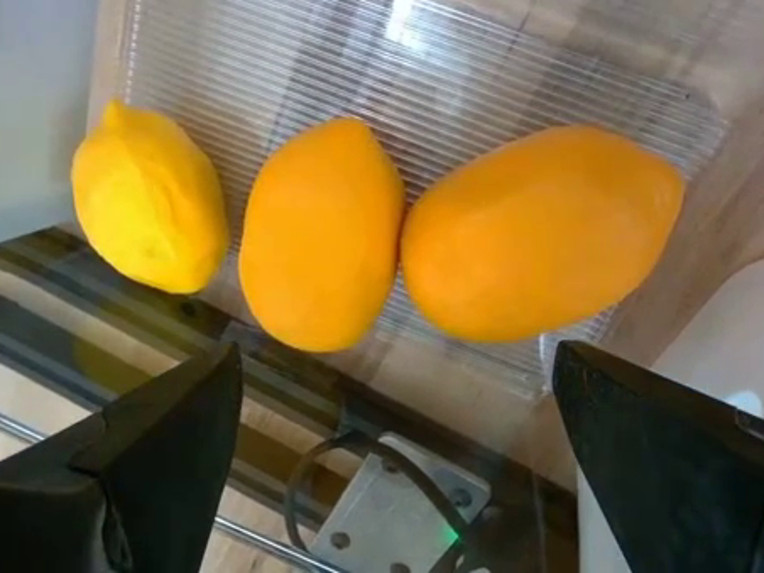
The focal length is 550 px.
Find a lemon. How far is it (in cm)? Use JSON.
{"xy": [149, 198], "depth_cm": 18.0}
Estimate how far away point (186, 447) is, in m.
0.079
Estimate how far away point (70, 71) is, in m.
0.189
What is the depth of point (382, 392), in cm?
23.9
